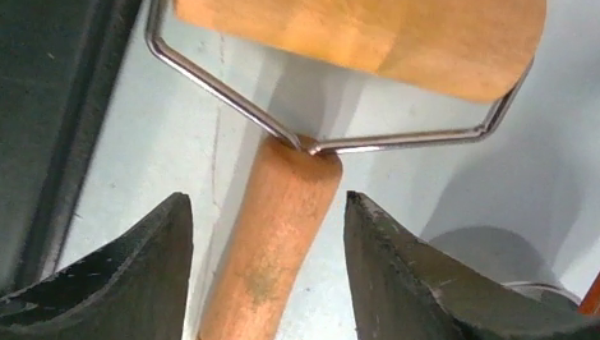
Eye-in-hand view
How far into the scene is pixel 478,50, counting from the camera?
Answer:
Around 146 millimeters.
How far would I have to move to get from pixel 443,85 to pixel 350,113 in a straight line?
Answer:
About 43 millimeters, straight-line.
Need the camera-distance difference: pixel 350,113 minus pixel 443,85.
Answer:
My estimate is 37 millimeters.
From where the camera is, is pixel 563,56 the more distant one compared to pixel 130,240? Yes or no?
Answer:
Yes.
Can you tell how far pixel 281,160 is from the camera?
Answer:
172 millimeters, roughly.
Tell me how far into the scene pixel 248,3 sits, measured from the camera.
Answer:
I'd estimate 135 millimeters.
